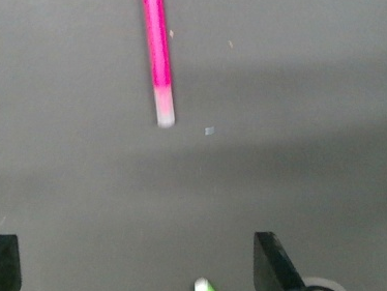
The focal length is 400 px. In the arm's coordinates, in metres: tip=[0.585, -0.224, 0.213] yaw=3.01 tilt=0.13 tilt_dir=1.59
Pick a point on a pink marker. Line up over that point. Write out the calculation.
Pink marker: pixel (158, 47)
Spot straight below the gripper: (147, 123)
Error right in the image ≈ 0.012 m
Error up in the image ≈ 0.071 m
Image right, in the arm's axes = (cos(yaw), sin(yaw)) = (cos(3.01), sin(3.01)) = (-0.991, 0.131)
Image up, in the arm's axes = (-sin(yaw), cos(yaw)) = (-0.131, -0.991)
Move = error right × image right + error up × image up = 0.012 × (-0.991, 0.131) + 0.071 × (-0.131, -0.991) = (-0.021, -0.069) m
Target = tip + move = (0.585, -0.224) + (-0.021, -0.069) = (0.564, -0.293) m
Distance to move = √((-0.021)² + (-0.069)²) = 0.072 m
Lined up already (within 0.02 m)? 0.072 ≥ 0.02, so no
